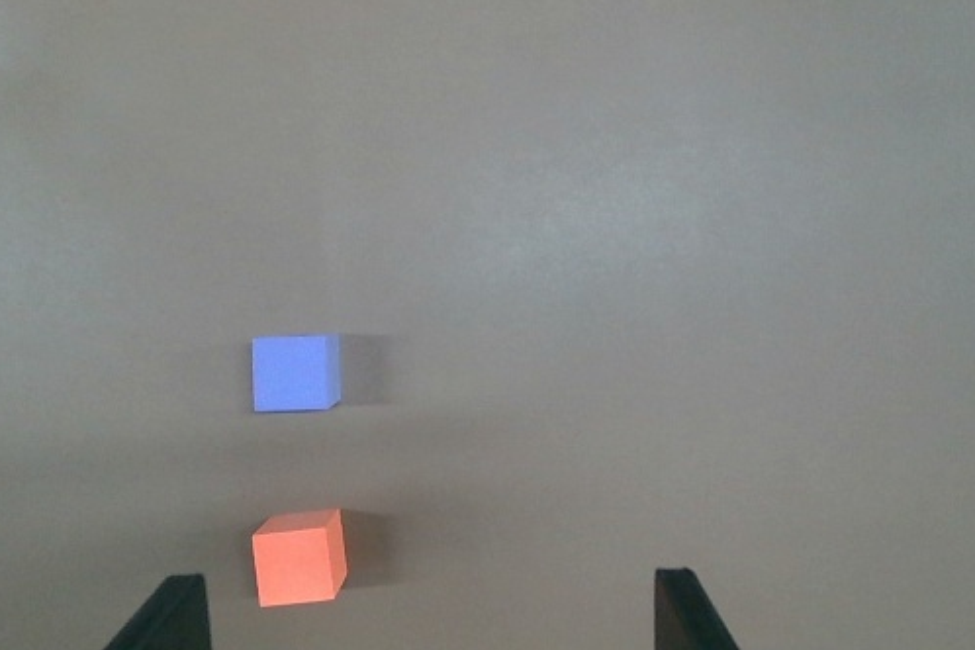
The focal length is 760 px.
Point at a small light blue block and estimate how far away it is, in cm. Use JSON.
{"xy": [296, 372], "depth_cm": 61.3}
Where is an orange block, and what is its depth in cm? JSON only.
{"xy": [296, 549], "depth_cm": 61.8}
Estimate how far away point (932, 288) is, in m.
0.66
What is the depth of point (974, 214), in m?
0.66
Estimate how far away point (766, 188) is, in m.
0.67
